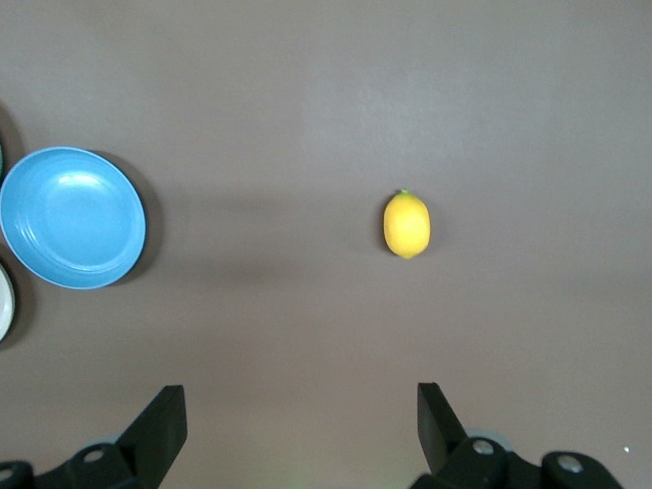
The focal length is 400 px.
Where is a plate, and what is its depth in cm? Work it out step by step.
Position in the image: (71, 209)
Opposite edges: (72, 148), (72, 287)
Apparent size = 287 − 148 = 139 px
Real size ≈ 19.4 cm
Depth = focal length × real size / apparent size = 400 × 19.4 / 139 = 55.8 cm
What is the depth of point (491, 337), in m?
0.601
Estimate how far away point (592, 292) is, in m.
0.586
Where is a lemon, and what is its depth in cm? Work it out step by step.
Position in the image: (405, 213)
Opposite edges: (407, 191), (407, 258)
Apparent size = 258 − 191 = 67 px
Real size ≈ 8.9 cm
Depth = focal length × real size / apparent size = 400 × 8.9 / 67 = 53.1 cm
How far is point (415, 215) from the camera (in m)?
0.504
